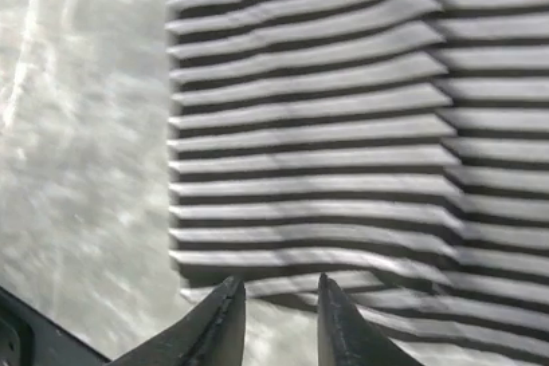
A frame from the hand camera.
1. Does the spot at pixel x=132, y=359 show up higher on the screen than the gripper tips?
No
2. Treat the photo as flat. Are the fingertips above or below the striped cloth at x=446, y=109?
Below
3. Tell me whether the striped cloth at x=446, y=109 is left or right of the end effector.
Right
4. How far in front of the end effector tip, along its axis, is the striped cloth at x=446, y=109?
0.068 metres
